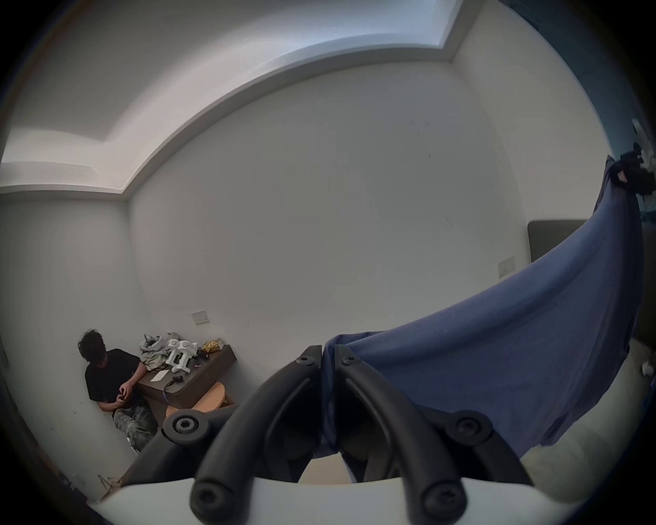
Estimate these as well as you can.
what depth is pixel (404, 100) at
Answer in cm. 87.0 cm.
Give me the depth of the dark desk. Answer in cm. 87.7 cm.
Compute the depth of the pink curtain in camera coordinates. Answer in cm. No pink curtain in this image.
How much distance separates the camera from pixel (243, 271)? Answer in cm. 111.2 cm.
